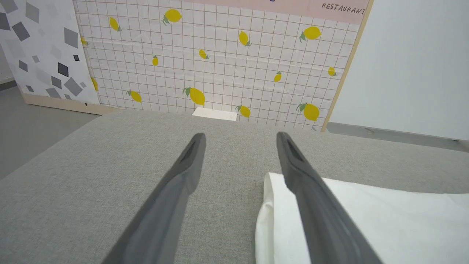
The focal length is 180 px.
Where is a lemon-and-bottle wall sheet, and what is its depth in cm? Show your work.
Position in the image: (183, 56)
Edges: (84, 46), (341, 77)
Size in the image = sqrt((341 - 84)^2 + (77 - 46)^2) = 259 px
Real size ≈ 124.3 cm
Depth = focal length * real size / size in the image = 180 * 124.3 / 259 = 86.4 cm
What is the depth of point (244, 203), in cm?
23.1
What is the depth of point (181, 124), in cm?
39.8
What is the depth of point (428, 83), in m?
0.94
